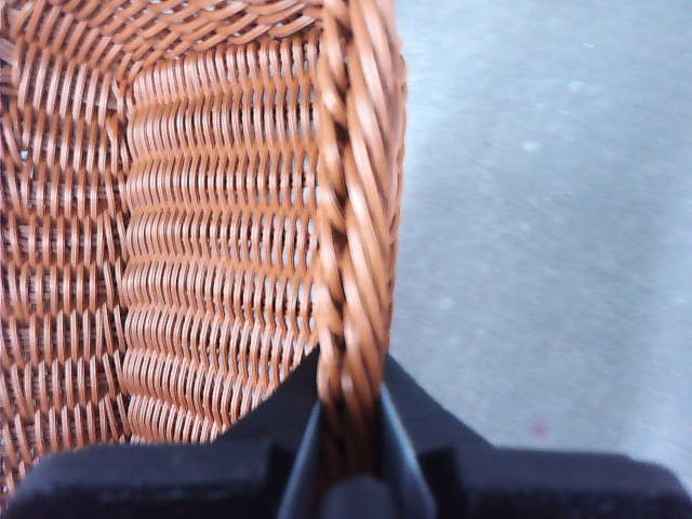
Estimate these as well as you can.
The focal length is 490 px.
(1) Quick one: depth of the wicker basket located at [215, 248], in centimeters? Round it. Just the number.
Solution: 20
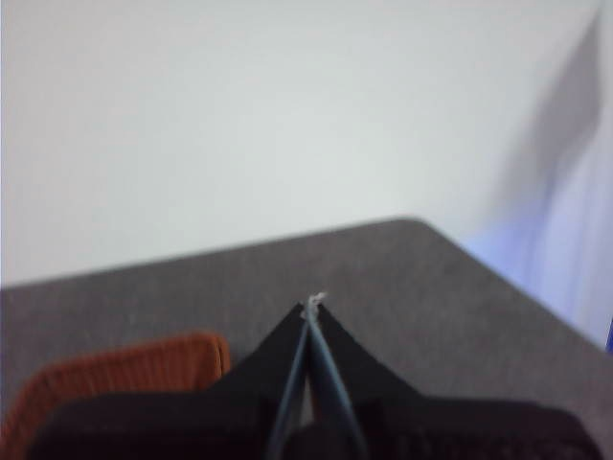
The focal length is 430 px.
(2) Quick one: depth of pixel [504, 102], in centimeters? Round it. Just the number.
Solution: 80
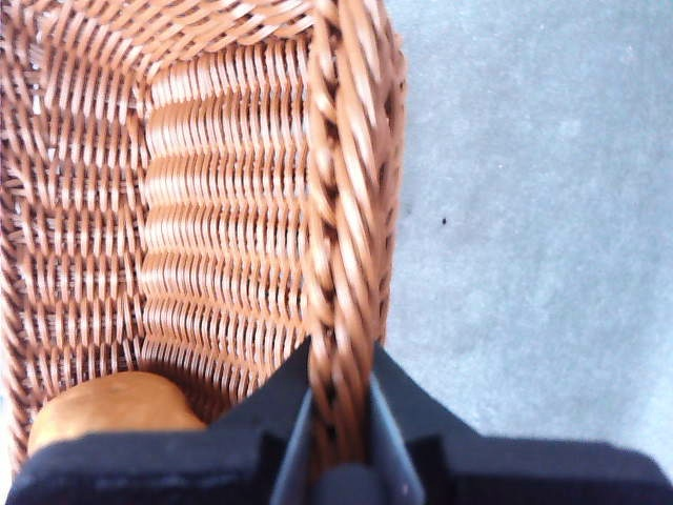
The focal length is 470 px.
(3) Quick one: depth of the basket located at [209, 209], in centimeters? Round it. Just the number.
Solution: 20
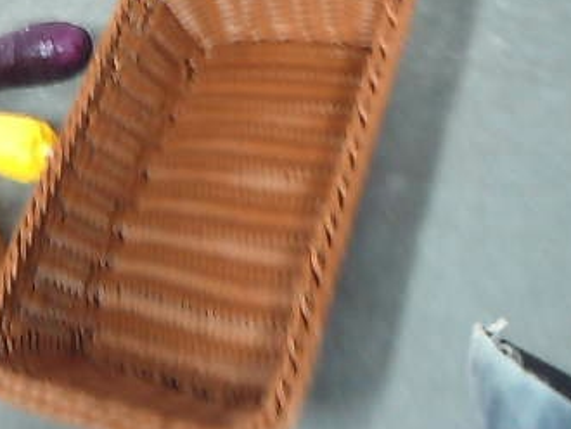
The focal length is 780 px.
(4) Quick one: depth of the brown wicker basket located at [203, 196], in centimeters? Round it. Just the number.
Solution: 47
